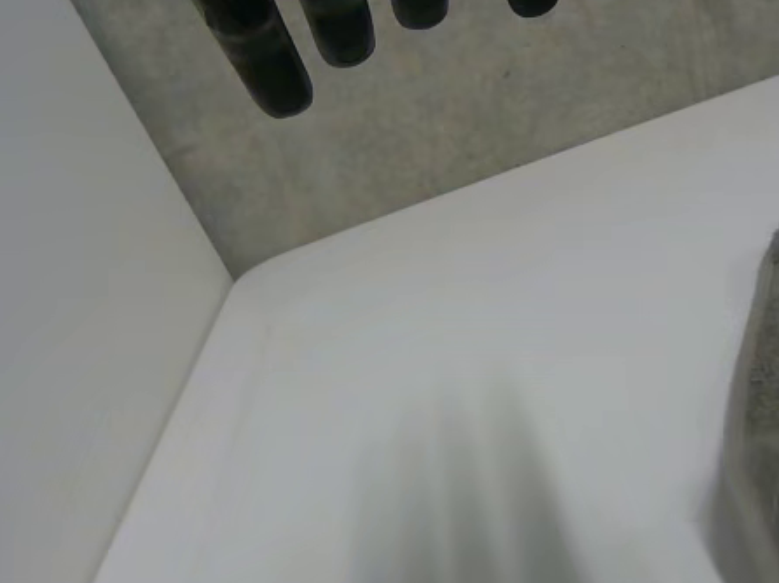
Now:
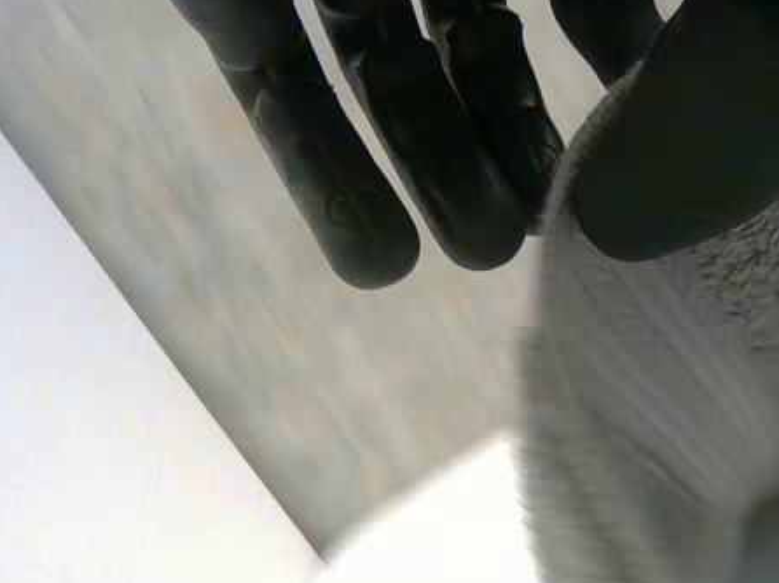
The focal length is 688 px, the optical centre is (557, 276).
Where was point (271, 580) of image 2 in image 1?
[187, 282]
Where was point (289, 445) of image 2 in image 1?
[213, 164]
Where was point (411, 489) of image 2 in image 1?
[329, 233]
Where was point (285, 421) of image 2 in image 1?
[213, 139]
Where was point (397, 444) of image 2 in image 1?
[322, 187]
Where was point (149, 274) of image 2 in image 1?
out of view
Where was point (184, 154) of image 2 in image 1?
out of view
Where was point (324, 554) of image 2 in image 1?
[235, 273]
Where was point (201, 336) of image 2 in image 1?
[133, 29]
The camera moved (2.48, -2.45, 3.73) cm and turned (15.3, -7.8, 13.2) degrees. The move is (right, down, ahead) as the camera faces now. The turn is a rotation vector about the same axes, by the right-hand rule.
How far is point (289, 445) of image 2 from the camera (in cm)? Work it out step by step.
In image 1: (213, 164)
Lens distortion: small
Corrected for the turn = (213, 164) rotated by (-15.3, 7.8, -13.2) degrees = (326, 416)
Disparity in x = 326 - 289 = 37 px
Pixels from centre = 326 - 557 = -231 px
Depth = (focal length * move right - pixels from centre * move ahead) / disparity = (688 * 2.48 - (-231) * 3.73) / 37 = (1706.24 - (-861.63)) / 37 = 2567.87 / 37 = 69.4 cm
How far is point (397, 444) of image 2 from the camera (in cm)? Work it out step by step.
In image 1: (322, 187)
Lens distortion: small
Corrected for the turn = (322, 187) rotated by (-15.3, 7.8, -13.2) degrees = (428, 415)
Disparity in x = 428 - 397 = 31 px
Pixels from centre = 428 - 557 = -129 px
Depth = (focal length * move right - pixels from centre * move ahead) / disparity = (688 * 2.48 - (-129) * 3.73) / 31 = (1706.24 - (-481.17)) / 31 = 2187.41 / 31 = 70.6 cm
